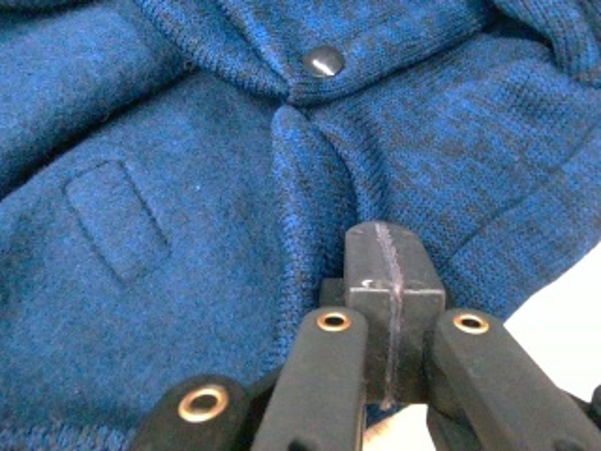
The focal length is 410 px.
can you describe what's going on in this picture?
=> a blue knit garment with ribbed edging lies bunched up on a pale surface and fills most of the view. a dark gripper with brass-colored rings on its joints reaches in from the bottom, right up against the fabric.
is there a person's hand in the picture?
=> no, there's no hand in view.
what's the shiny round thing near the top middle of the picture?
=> a metal snap button
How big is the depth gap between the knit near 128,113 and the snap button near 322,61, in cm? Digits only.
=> 2.6
